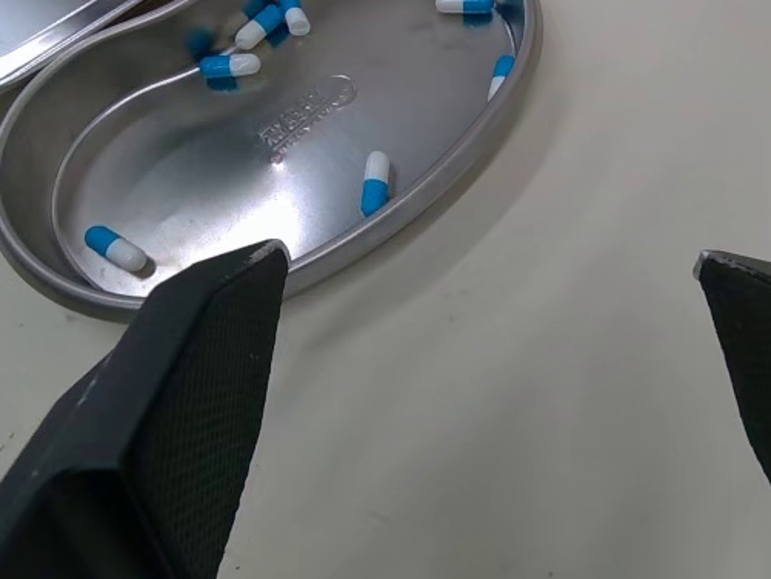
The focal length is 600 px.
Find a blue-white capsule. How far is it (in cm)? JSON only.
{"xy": [102, 239], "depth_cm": 17.6}
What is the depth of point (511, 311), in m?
0.174
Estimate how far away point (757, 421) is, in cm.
8.5
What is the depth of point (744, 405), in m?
0.090
